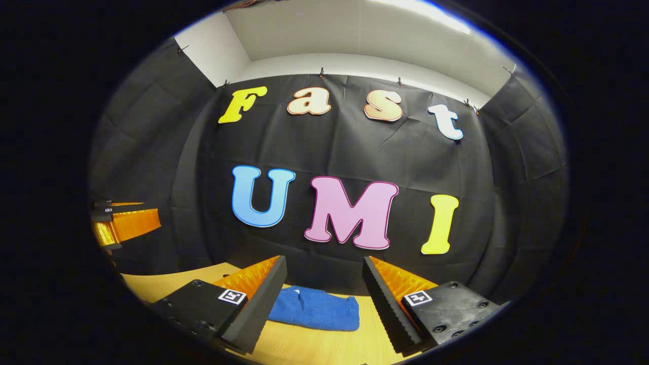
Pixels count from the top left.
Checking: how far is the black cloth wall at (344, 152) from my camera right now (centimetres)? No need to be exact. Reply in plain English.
The z-distance from the camera to the black cloth wall at (344, 152) is 67 cm.
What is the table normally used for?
It is used for putting things on and working at.
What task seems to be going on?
Handling a blue cloth
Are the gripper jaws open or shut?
Open
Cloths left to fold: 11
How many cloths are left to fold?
There are 11 cloths left to fold.
